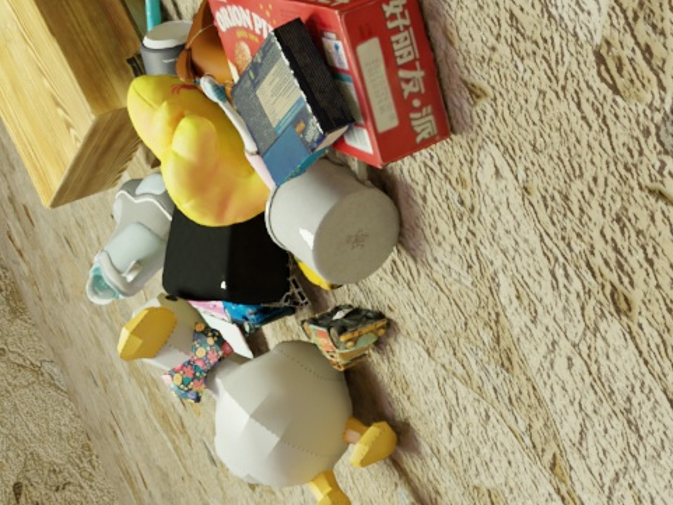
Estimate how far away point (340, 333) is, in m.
1.091
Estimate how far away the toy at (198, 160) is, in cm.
114.3
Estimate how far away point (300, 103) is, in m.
0.886
